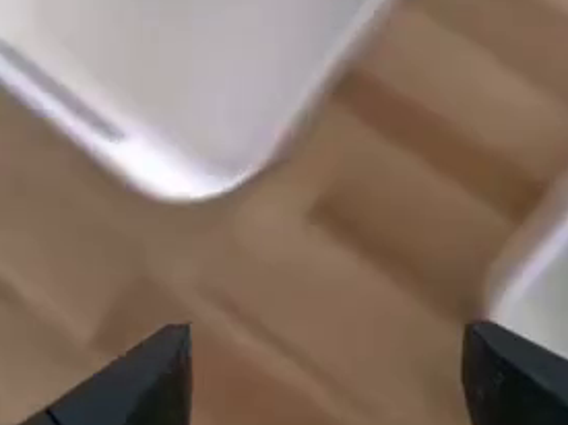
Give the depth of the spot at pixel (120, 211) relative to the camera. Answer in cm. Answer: 27.1 cm
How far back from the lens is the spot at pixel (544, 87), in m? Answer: 0.248 m
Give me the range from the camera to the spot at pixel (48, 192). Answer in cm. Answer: 27.4 cm
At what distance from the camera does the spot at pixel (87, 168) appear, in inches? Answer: 10.7 in
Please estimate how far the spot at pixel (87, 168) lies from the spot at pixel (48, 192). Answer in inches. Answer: 0.8 in
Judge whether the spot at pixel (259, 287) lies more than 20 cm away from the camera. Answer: yes
